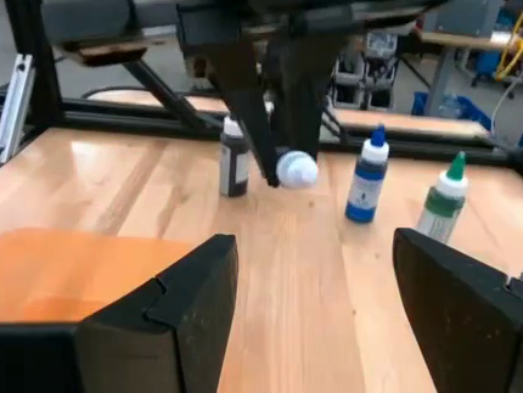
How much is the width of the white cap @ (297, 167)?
1.9cm.
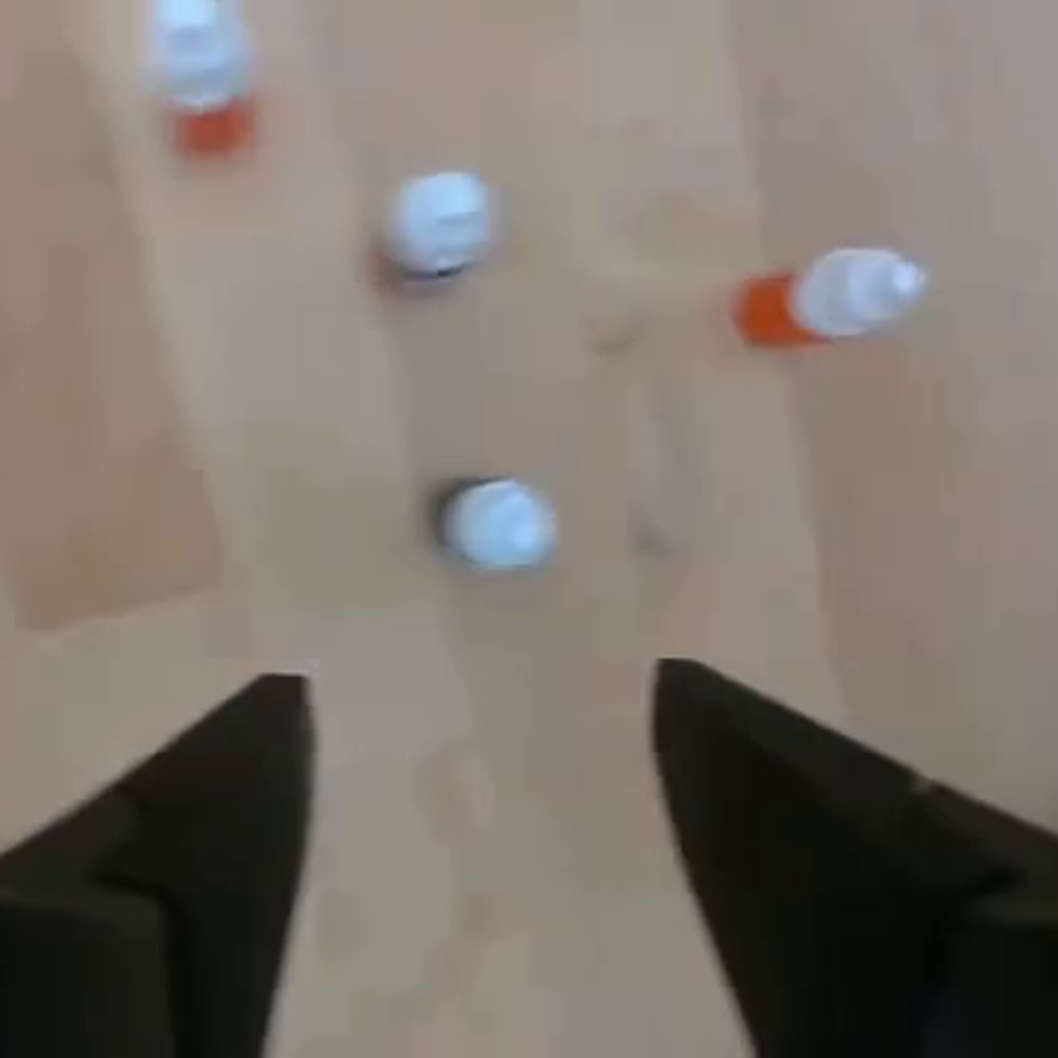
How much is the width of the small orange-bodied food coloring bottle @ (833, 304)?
1.6cm.
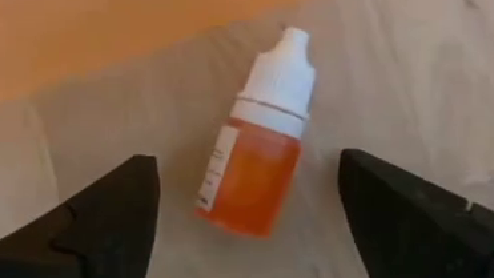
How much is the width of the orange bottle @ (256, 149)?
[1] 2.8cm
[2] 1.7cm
[2]
